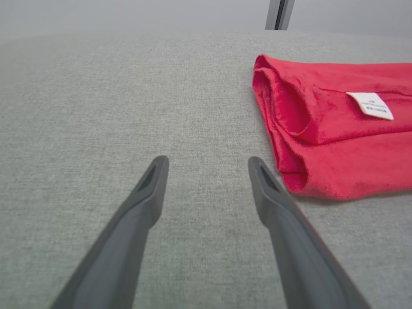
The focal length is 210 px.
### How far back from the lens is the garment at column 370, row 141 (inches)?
Around 5.8 inches.

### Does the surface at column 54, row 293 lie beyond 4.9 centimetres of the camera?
Yes.

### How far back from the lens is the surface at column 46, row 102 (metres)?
About 0.191 metres from the camera.

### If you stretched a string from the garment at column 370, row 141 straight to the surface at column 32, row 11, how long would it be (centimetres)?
They're about 83.1 centimetres apart.

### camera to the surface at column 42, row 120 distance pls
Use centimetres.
Somewhere near 17.4 centimetres.

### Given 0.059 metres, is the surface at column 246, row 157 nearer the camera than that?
No.

